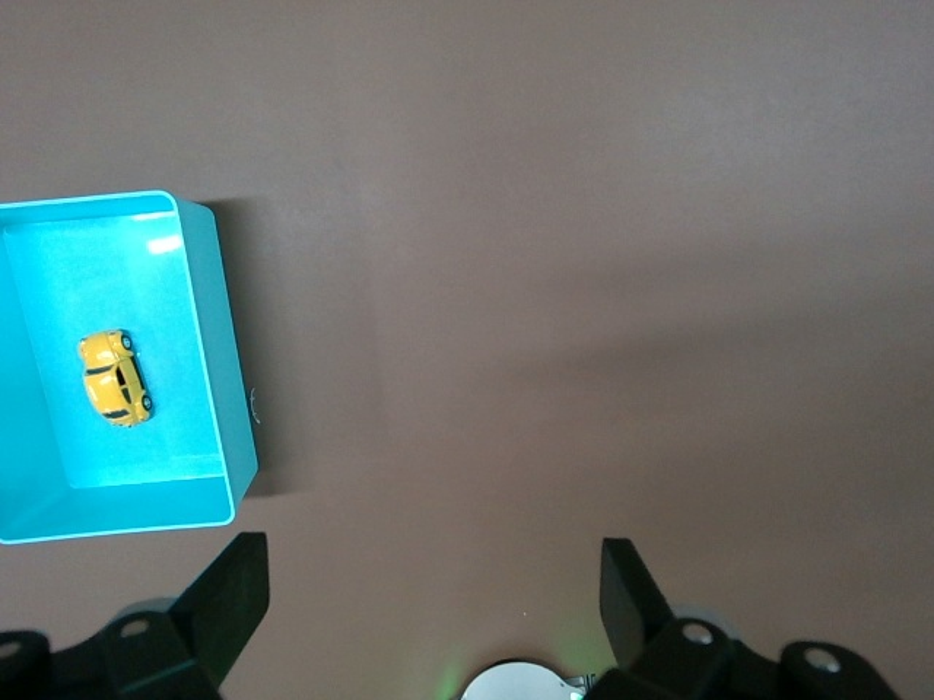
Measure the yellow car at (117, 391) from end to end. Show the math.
Physical size: about 10.6 cm
Opposite edges: (97, 332), (129, 427)
Size in the image = sqrt((129 - 97)^2 + (427 - 332)^2) = 100 px
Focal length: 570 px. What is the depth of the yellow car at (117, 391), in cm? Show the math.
Distance from the camera = focal length * physical size / size in the image = 570 * 10.6 / 100 = 60.4 cm
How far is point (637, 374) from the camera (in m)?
0.639
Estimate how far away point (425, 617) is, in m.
0.699
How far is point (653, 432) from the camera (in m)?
0.655
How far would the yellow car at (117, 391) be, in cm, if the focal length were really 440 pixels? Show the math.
Distance from the camera = focal length * physical size / size in the image = 440 * 10.6 / 100 = 46.6 cm
